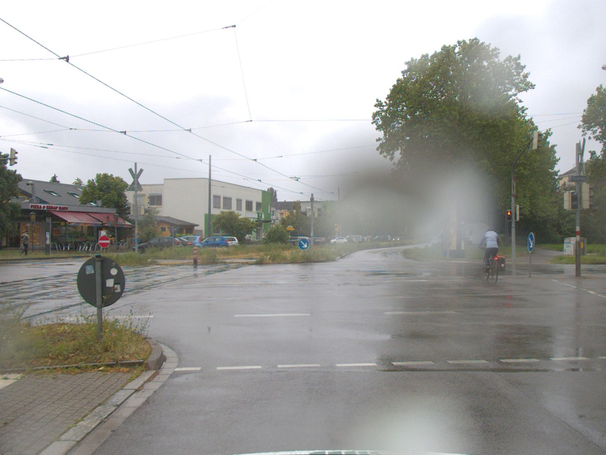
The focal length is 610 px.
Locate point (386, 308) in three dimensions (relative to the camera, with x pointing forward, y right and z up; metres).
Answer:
(12.63, 1.73, -1.60)

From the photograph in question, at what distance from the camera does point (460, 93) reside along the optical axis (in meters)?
45.1

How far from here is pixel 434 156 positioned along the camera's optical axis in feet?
149

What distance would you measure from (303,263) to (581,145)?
15.4 m

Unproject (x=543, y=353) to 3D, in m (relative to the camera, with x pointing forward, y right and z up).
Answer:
(7.91, 3.16, -1.58)

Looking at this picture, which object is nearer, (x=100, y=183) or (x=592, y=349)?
(x=592, y=349)

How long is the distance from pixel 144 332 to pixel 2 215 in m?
42.6

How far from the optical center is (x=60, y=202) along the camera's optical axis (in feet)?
216

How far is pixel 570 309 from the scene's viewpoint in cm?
1257

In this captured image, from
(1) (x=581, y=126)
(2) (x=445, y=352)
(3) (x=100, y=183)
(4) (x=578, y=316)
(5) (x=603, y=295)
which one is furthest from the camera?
(3) (x=100, y=183)

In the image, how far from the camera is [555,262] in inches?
1296

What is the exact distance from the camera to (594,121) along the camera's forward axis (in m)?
37.1

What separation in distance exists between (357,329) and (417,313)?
2449mm

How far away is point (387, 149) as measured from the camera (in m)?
49.3

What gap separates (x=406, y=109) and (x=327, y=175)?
59.9 feet

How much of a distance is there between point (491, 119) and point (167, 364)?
141ft

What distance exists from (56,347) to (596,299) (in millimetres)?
12006

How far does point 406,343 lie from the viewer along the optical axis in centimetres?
861

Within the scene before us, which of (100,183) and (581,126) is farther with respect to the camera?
(100,183)

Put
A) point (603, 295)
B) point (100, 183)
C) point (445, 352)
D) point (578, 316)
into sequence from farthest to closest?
point (100, 183), point (603, 295), point (578, 316), point (445, 352)

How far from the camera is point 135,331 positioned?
322 inches

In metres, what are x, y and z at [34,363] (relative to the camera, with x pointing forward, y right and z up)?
(6.95, -2.99, -1.44)
